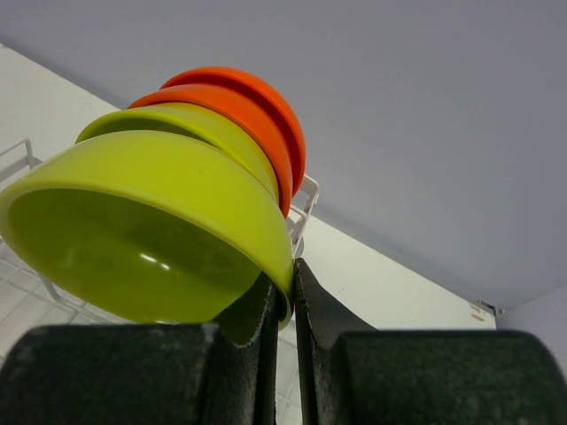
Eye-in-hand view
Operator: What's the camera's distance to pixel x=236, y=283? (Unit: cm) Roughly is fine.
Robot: 18cm
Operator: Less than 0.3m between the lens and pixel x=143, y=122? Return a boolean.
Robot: true
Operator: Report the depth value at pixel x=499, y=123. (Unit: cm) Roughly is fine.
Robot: 47cm
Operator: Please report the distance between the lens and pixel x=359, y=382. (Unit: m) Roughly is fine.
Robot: 0.03m
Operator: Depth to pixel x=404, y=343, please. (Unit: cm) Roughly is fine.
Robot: 3cm
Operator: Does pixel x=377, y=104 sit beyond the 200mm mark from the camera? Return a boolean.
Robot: true
